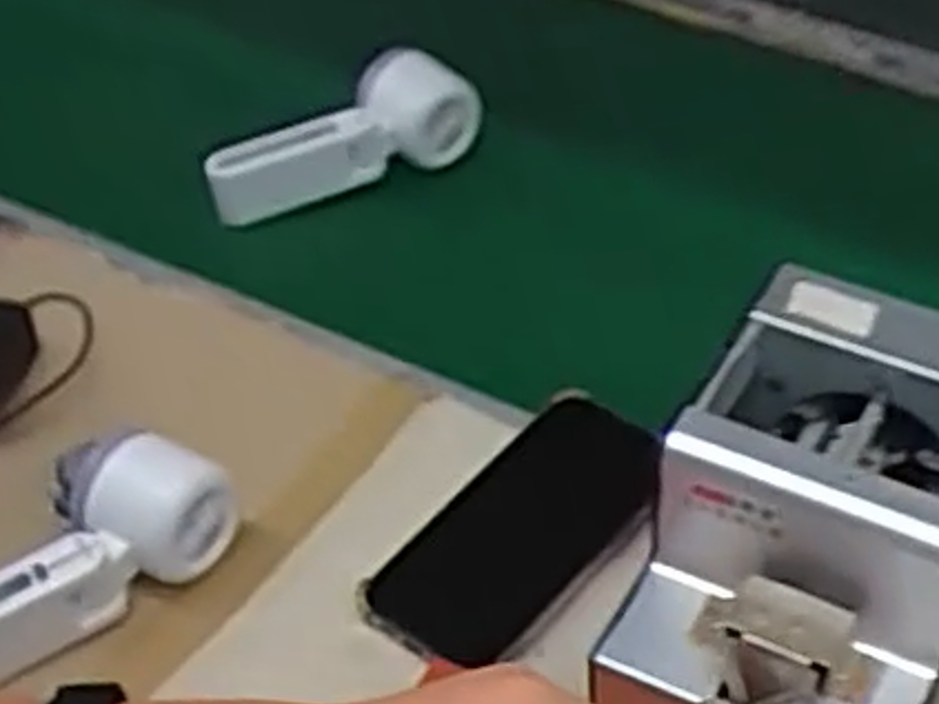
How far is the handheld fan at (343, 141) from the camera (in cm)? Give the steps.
Opposite edges: (204, 176), (480, 94)
True size ≈ 17.8 cm
Apparent size = √((480 − 204)² + (176 − 94)²) = 288 px
Focal length ≈ 1410 px
Distance from the camera = focal length × true size ÷ apparent size = 1410 × 17.8 ÷ 288 = 87.1 cm
